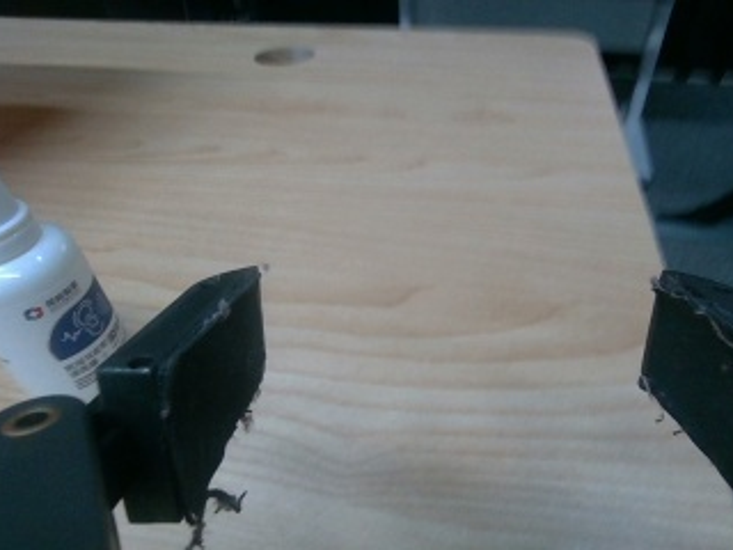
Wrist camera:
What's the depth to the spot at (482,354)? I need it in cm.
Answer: 16 centimetres
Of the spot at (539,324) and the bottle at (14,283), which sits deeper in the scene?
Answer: the spot at (539,324)
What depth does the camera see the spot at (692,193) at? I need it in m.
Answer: 1.21 metres
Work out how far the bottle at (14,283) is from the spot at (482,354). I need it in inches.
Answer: 5 inches
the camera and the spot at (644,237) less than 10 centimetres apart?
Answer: no
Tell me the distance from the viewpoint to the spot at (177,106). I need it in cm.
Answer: 34 centimetres
